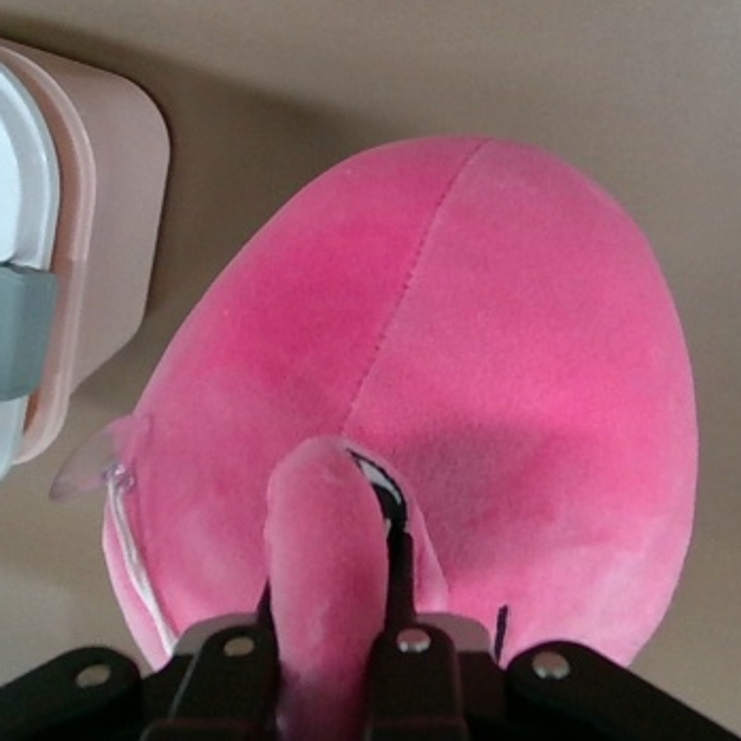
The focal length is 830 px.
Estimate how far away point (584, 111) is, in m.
0.47
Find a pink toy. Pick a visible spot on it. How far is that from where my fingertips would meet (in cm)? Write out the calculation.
Where the fingertips would meet: pixel (346, 576), depth ~ 16.4 cm
Pink toy: pixel (453, 315), depth ~ 19.2 cm
Forward = object depth - fingertip depth = 19.2 - 16.4 = 2.8 cm
Right of the fingertips ~ 2.3 cm
Down from the fingertips ~ -5.1 cm
Distance = sqrt(forward**2 + right**2 + down**2) = sqrt(2.8**2 + 2.3**2 + (-5.1)**2) = 6.3 cm
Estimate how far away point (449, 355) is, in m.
0.19
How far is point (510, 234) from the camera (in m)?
0.20
